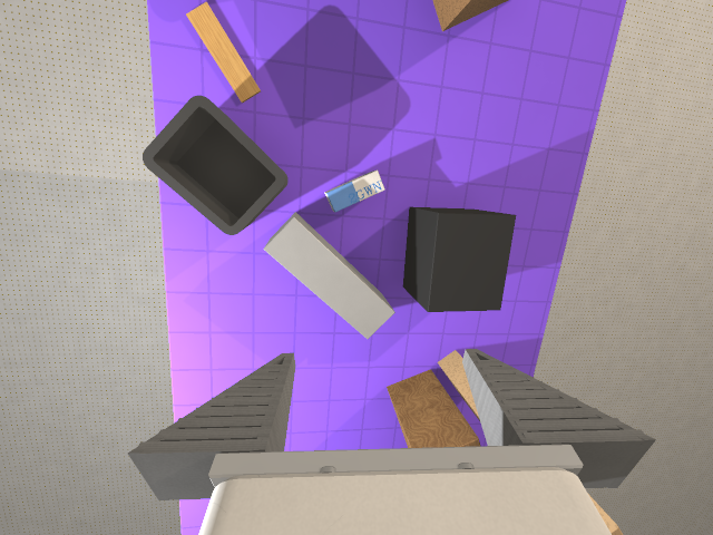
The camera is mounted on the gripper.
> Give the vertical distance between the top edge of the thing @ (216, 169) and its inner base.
roughly 5.5 centimetres
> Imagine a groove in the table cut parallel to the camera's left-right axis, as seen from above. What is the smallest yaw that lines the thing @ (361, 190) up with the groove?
roughly 23°
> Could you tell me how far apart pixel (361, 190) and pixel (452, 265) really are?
roughly 12.5 centimetres
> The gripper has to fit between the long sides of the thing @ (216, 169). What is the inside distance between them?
roughly 6.4 centimetres
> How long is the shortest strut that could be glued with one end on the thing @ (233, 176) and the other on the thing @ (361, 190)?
roughly 4.2 centimetres
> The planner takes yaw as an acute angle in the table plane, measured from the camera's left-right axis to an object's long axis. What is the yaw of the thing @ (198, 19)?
roughly 59°
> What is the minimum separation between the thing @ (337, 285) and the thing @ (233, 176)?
roughly 2.6 centimetres
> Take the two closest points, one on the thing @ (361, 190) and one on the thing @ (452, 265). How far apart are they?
roughly 4.4 centimetres
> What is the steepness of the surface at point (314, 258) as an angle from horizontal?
roughly 0°
